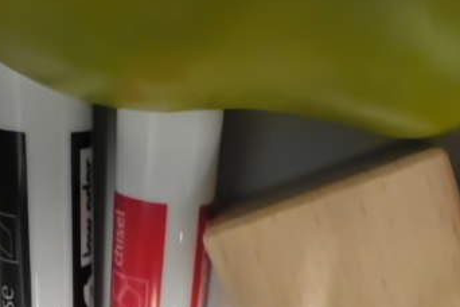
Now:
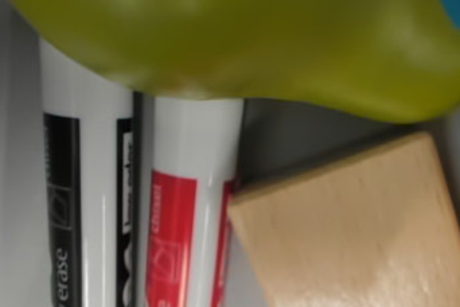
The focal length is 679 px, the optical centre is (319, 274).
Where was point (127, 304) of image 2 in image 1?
out of view
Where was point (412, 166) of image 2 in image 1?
[423, 188]
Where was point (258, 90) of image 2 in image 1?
[240, 100]
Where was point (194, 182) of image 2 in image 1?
[164, 207]
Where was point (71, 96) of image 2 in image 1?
[16, 108]
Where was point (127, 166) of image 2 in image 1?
[84, 187]
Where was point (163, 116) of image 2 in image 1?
[127, 131]
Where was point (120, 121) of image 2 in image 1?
[75, 135]
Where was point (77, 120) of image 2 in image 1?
[23, 135]
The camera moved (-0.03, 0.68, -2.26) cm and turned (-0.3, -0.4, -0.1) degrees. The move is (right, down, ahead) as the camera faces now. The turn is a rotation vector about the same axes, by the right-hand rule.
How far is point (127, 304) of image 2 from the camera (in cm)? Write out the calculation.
Same point in image 1: out of view, so can't triangulate
Depth ≈ 15.9 cm
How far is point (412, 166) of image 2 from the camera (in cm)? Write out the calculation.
Same point in image 1: (423, 188)
Lens distortion: small
Without the rotation = (423, 188) rotated by (0.3, 0.4, 0.1) degrees = (428, 184)
Shift in y = 184 - 166 = 18 px
Pixels from centre = 184 - 274 = -90 px
Depth = (focal length × move down - pixels from centre × move ahead) / shift = (679 × 0.68 - (-90) × (-2.26)) / 18 = (461.72 - 203.4) / 18 = 258.32 / 18 = 14.4 cm
